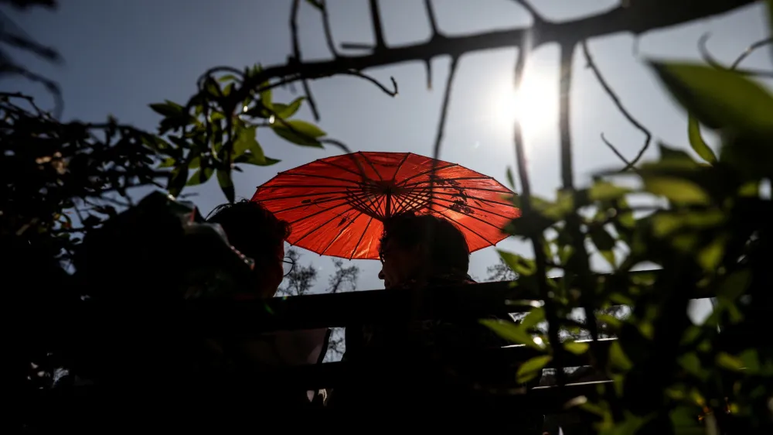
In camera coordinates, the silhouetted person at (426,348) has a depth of 143 cm.
